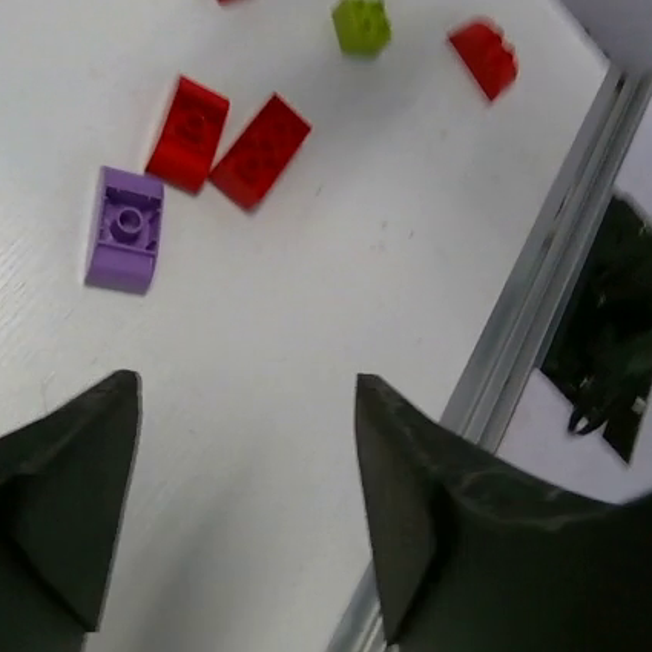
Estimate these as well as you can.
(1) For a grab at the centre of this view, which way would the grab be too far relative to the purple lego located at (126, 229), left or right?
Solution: Right
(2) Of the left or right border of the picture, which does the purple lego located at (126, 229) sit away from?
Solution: Right
